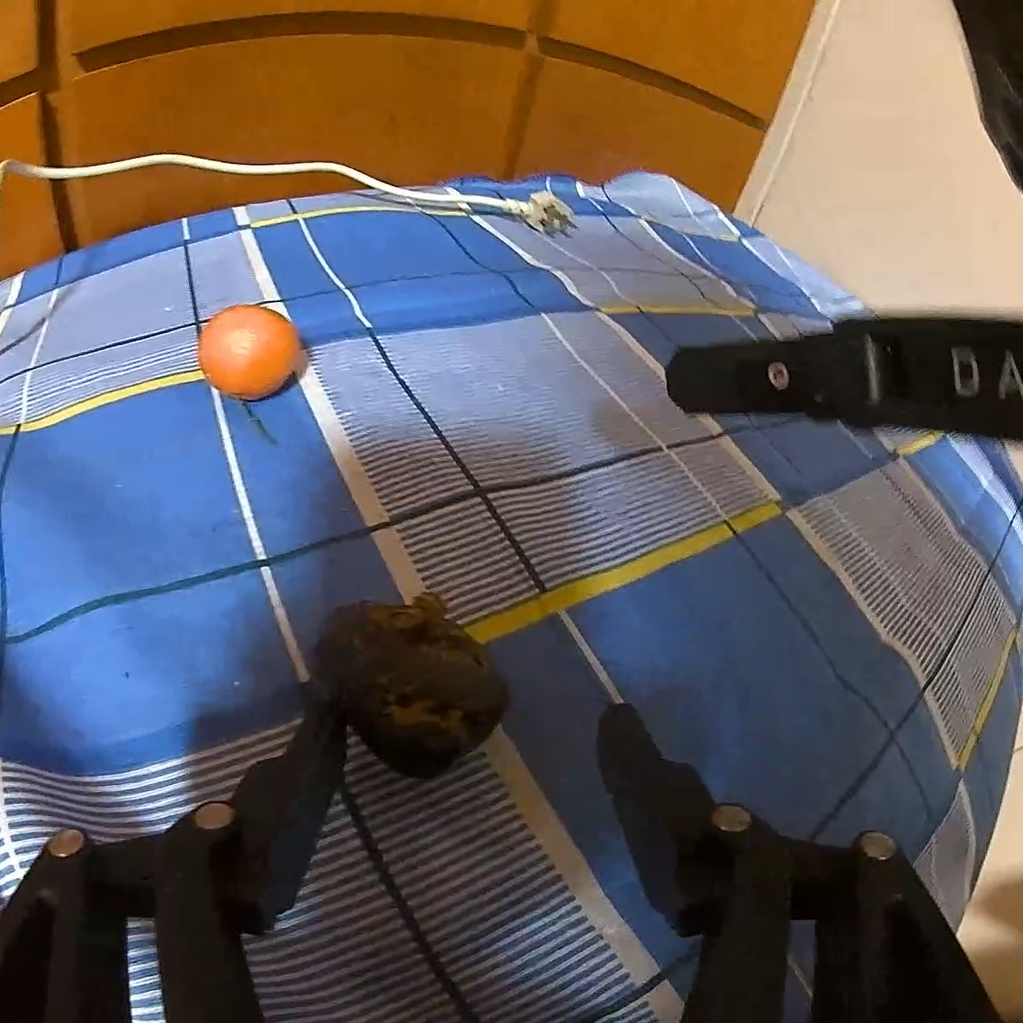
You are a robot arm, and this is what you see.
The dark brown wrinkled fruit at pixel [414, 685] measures 1.6 inches across.
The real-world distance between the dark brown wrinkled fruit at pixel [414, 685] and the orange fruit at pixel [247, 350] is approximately 5.6 inches.
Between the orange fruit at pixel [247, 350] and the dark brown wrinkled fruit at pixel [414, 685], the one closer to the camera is the dark brown wrinkled fruit.
